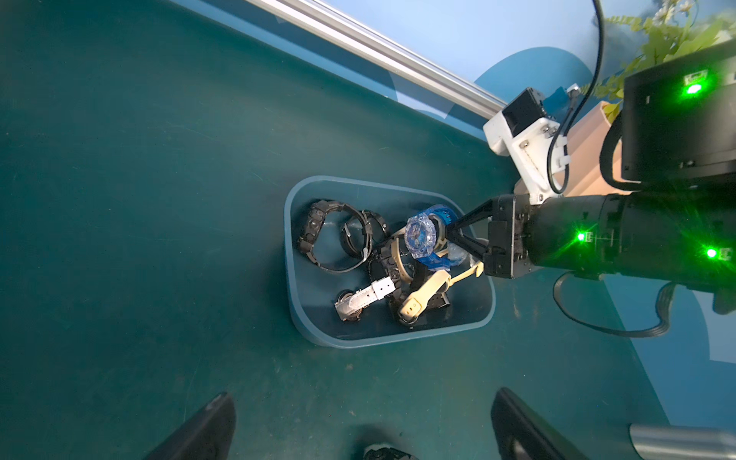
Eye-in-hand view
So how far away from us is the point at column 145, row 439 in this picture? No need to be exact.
About 18 centimetres

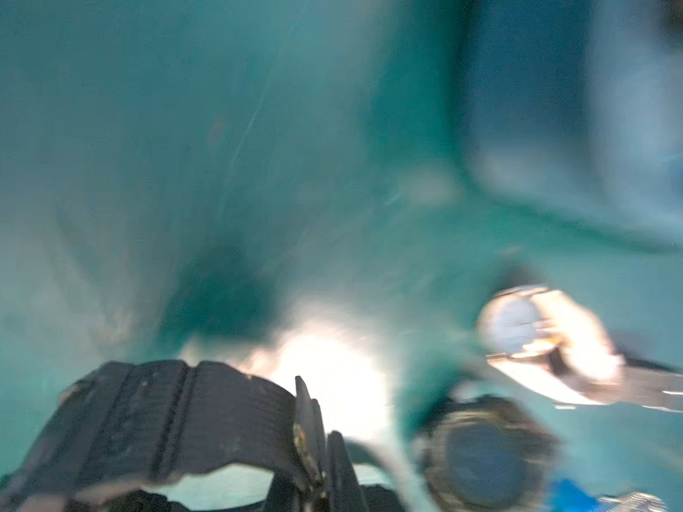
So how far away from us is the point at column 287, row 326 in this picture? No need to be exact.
About 12 centimetres

